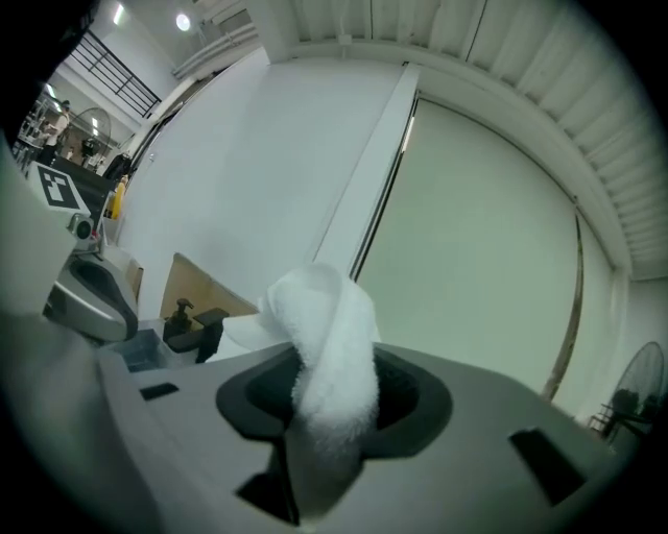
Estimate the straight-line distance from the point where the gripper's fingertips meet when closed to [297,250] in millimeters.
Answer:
377

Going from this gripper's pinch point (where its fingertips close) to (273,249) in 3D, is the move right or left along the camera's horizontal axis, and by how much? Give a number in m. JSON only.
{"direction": "left", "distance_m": 0.179}

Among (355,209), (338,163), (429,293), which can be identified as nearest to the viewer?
(355,209)

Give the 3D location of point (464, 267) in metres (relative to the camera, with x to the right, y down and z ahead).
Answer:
(0.553, 0.014, 0.553)

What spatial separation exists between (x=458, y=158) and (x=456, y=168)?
9.0 centimetres

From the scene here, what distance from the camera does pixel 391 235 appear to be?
586mm

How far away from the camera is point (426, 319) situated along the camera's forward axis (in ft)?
1.784

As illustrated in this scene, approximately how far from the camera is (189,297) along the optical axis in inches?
17.87

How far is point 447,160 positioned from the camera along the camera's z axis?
615 mm

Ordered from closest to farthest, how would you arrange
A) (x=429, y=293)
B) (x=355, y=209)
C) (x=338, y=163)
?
(x=355, y=209) → (x=338, y=163) → (x=429, y=293)

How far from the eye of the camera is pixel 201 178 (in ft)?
1.876

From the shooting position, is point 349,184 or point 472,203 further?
point 472,203

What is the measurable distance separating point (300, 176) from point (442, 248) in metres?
0.613

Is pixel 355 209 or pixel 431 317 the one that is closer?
pixel 355 209

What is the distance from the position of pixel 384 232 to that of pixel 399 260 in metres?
0.122

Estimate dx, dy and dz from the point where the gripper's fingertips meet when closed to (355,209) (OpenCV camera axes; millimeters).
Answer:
(67, -208, 319)

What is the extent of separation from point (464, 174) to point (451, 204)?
0.765 ft

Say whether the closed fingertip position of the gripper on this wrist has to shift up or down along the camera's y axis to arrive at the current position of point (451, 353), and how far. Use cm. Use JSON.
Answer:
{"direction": "down", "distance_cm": 32.3}

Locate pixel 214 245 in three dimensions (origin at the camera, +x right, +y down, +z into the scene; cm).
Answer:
(-44.4, -6.9, 50.0)

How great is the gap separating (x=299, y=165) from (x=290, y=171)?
38mm

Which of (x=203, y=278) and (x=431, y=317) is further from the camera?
(x=431, y=317)

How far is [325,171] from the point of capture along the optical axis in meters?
0.489

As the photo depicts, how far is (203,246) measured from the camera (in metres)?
0.508

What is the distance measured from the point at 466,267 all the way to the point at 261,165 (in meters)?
0.938

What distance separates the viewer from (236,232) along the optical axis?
49.5 cm

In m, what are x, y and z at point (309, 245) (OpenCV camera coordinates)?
(-0.072, -0.055, 0.456)

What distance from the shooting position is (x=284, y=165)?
514mm
